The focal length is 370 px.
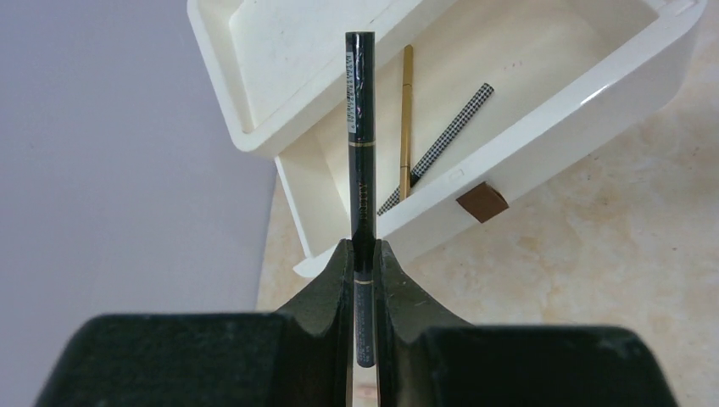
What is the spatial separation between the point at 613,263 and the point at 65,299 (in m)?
0.59

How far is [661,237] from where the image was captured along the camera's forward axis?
0.32 metres

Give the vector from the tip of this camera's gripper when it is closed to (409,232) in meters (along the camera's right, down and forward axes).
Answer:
(0.029, -0.001, 0.087)

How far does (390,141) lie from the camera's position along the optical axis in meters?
0.32

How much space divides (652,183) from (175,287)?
0.58 m

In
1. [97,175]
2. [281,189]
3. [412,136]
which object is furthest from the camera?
[281,189]

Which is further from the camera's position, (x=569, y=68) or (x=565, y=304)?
(x=565, y=304)

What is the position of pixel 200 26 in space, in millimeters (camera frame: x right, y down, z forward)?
(-152, -163, 336)

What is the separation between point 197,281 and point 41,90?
0.990 feet

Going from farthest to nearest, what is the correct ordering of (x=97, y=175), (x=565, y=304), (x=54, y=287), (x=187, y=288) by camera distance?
(x=187, y=288), (x=97, y=175), (x=54, y=287), (x=565, y=304)

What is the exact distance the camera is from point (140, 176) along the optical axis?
1.592 ft

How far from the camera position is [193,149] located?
1.795 feet

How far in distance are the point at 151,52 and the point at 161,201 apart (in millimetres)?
206

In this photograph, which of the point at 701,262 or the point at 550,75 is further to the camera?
the point at 701,262

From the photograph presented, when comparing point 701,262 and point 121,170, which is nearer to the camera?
point 701,262

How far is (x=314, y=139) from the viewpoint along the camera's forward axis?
35.9 centimetres

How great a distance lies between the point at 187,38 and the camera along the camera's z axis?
0.54 metres

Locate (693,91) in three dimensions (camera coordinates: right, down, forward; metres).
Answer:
(0.299, -0.103, 0.331)

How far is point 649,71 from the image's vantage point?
17.3 cm

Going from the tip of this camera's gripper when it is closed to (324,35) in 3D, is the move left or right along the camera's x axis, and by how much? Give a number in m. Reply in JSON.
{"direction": "left", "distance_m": 0.031}

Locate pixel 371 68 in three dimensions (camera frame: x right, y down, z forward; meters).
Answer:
(0.002, -0.045, 0.120)

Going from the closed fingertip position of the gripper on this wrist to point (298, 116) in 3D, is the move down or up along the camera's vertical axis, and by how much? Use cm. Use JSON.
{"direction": "up", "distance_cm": 8.3}

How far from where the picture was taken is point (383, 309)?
0.08 m

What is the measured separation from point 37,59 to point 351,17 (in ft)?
1.25

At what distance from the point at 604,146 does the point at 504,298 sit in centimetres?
18.4

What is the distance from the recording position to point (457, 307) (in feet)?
1.37

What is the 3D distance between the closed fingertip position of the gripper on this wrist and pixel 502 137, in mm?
102
